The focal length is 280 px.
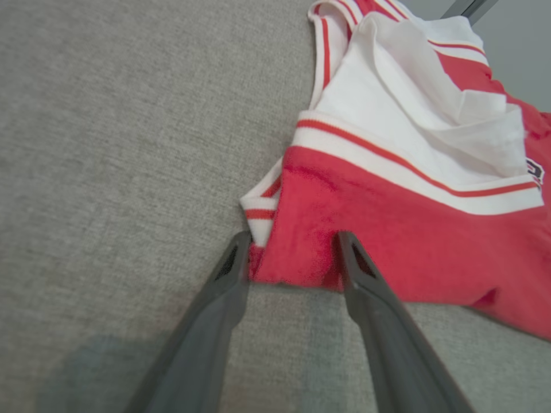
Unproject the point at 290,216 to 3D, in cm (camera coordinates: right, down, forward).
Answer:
(0.5, 0.4, 10.2)

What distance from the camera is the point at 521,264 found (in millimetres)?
136

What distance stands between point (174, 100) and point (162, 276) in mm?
65

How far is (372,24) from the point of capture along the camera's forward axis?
0.462 ft

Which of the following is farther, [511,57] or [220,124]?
[511,57]

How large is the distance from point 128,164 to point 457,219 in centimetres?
13.7

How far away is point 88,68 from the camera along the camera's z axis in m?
0.103

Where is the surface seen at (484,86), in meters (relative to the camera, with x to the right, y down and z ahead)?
(0.164, -0.094, 0.204)

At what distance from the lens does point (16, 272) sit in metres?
0.076

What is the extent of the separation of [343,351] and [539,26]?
69.6 cm

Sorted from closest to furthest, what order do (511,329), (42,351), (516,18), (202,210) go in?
(42,351)
(202,210)
(511,329)
(516,18)

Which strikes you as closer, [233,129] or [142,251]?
[142,251]

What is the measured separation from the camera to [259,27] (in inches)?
5.72

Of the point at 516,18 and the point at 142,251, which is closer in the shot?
the point at 142,251

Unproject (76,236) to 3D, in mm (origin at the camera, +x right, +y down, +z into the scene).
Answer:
(-56, 8, 83)

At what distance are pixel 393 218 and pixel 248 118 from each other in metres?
0.073

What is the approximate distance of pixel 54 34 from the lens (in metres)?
0.104

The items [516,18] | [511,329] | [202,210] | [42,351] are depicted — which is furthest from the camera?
[516,18]

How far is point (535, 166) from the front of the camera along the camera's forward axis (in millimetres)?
200

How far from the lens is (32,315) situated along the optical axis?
0.075 meters

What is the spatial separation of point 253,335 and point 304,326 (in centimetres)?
1.7

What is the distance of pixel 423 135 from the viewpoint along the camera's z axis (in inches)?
5.48
